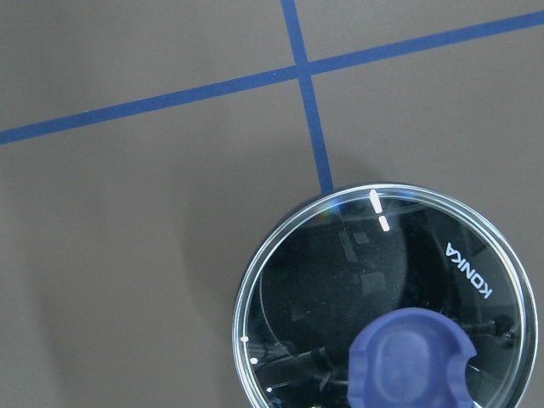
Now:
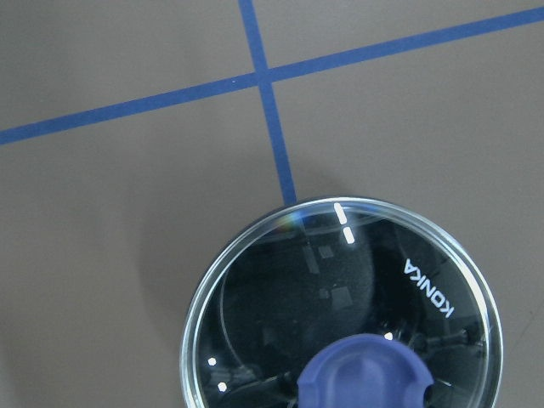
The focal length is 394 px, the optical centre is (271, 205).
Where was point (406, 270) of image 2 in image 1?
[448, 253]
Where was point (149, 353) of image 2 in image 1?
[191, 331]
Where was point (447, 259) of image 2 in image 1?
[484, 245]
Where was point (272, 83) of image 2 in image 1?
[312, 76]
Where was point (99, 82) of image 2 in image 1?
[148, 75]
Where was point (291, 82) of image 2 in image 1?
[330, 75]
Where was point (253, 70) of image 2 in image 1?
[294, 63]
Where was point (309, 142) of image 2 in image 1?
[347, 133]
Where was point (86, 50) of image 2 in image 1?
[136, 44]
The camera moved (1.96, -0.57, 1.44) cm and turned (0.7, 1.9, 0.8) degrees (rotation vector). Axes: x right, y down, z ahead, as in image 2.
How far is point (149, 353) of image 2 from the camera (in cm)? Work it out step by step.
Match in image 1: (191, 331)
Lens distortion: small
Without the rotation = (191, 331) rotated by (-0.7, -1.9, -0.8) degrees = (179, 338)
Shift in x = 179 - 149 = 30 px
Pixels from centre = 179 - 271 = -92 px
Depth = (focal length * move right - pixels from centre * move ahead) / shift = (394 * 1.96 - (-92) * 1.44) / 30 = (772.24 - (-132.48)) / 30 = 904.72 / 30 = 30.2 cm
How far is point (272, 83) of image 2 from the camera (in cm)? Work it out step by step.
Match in image 1: (312, 76)
Lens distortion: small
Without the rotation = (312, 76) rotated by (-0.7, -1.9, -0.8) degrees = (297, 81)
Shift in x = 297 - 272 = 25 px
Pixels from centre = 297 - 271 = 26 px
Depth = (focal length * move right - pixels from centre * move ahead) / shift = (394 * 1.96 - 26 * 1.44) / 25 = (772.24 - 37.44) / 25 = 734.8 / 25 = 29.4 cm
